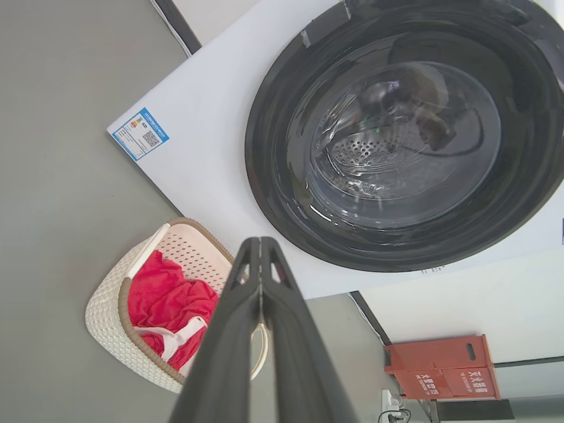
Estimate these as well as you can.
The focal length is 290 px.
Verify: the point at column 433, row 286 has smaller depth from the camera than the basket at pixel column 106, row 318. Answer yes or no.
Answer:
No
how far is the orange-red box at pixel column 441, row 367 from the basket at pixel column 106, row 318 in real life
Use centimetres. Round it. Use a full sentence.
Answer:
Measured in 3D, the distance from the basket at pixel column 106, row 318 to the orange-red box at pixel column 441, row 367 is 169 cm.
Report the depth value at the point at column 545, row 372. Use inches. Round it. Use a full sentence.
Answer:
From where the picture was taken, the point at column 545, row 372 is about 63 in away.
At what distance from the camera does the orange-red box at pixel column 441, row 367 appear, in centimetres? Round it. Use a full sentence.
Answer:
The depth of the orange-red box at pixel column 441, row 367 is 152 cm.
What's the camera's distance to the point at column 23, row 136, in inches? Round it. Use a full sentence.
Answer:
The point at column 23, row 136 lies at roughly 17 in from the camera.
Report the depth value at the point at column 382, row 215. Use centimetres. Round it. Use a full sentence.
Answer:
The depth of the point at column 382, row 215 is 56 cm.
